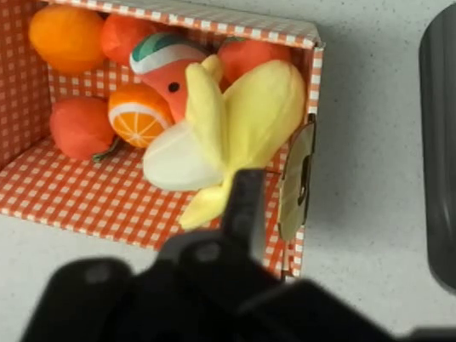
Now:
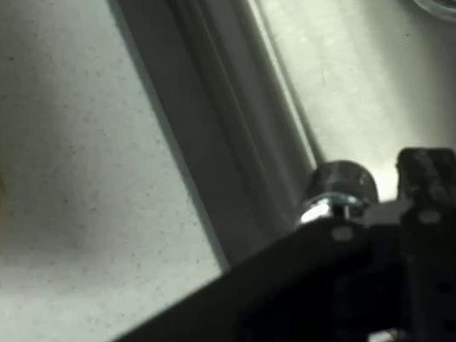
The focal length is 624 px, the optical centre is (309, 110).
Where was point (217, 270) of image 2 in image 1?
[424, 260]
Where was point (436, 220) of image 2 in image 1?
on the gripper
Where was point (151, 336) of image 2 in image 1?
on the gripper
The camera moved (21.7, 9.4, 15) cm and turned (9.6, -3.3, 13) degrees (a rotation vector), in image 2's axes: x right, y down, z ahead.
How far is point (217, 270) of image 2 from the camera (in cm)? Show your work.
Match in image 1: (424, 260)
Lens distortion: small
Corrected for the turn = (424, 260) rotated by (-9.6, 3.3, -13) degrees = (514, 342)
Disparity in x = 514 - 217 = 297 px
Pixels from centre = 514 - 309 = 205 px
Depth = (focal length × move right - pixels from centre × move ahead) / disparity = (624 × 21.7 - 205 × 15) / 297 = (13540.8 - 3075) / 297 = 10465.8 / 297 = 35.2 cm
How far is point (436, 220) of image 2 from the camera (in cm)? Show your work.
Match in image 1: it moves with the camera, so can't triangulate
Estimated depth ≈ 12.6 cm
